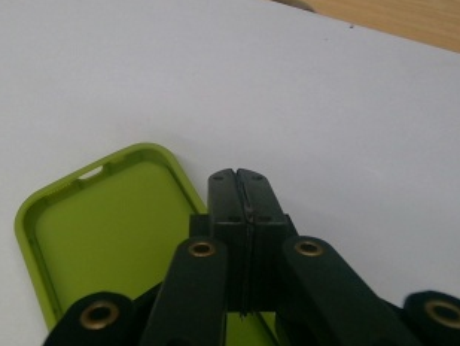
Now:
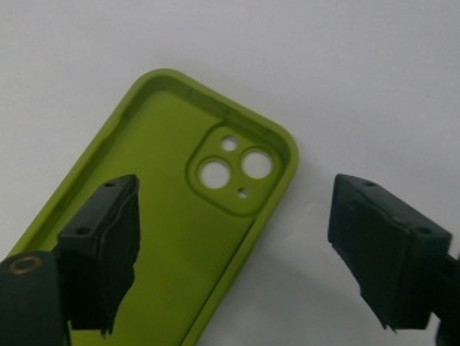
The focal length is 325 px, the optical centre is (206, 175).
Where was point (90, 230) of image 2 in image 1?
on the gripper
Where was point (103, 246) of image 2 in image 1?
on the gripper
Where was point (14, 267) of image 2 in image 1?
on the gripper
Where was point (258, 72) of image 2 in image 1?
out of view
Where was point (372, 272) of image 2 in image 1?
on the gripper
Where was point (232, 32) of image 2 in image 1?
out of view
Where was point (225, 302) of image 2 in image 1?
out of view
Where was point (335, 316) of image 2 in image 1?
out of view
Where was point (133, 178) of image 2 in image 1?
on the gripper
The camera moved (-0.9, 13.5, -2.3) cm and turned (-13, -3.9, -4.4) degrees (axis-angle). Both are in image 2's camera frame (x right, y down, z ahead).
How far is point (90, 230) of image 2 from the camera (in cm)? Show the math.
In image 1: it moves with the camera, so can't triangulate
Depth ≈ 6.7 cm
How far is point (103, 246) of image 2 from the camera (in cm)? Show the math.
In image 1: it moves with the camera, so can't triangulate
Depth ≈ 6.8 cm
